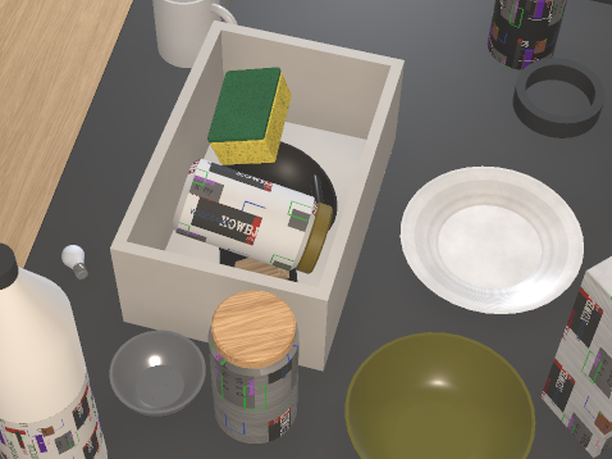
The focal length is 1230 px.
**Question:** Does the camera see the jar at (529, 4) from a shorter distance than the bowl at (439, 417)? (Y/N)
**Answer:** N

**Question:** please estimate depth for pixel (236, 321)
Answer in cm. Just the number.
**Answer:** 101.7

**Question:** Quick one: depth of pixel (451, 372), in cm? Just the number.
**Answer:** 114.1

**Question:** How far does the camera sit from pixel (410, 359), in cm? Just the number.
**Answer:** 113.7

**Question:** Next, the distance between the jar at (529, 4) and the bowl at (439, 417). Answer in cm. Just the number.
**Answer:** 46.5

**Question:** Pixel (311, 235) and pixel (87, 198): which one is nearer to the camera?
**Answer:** pixel (311, 235)

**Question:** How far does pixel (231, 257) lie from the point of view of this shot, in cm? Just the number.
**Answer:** 122.3

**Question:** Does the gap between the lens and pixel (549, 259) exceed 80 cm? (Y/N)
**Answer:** Y

